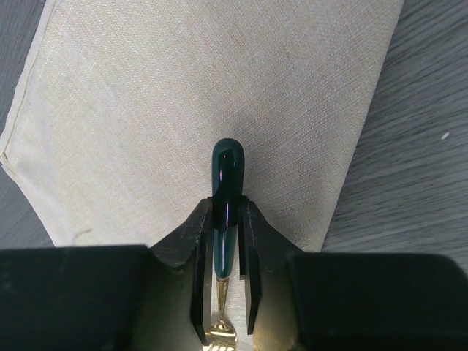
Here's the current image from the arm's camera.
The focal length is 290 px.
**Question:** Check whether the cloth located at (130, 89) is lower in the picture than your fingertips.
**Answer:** No

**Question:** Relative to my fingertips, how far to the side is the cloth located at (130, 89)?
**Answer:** Left by 0.059 meters

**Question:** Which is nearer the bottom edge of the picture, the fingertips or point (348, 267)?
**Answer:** Point (348, 267)

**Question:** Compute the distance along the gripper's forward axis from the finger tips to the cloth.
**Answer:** 0.064 meters

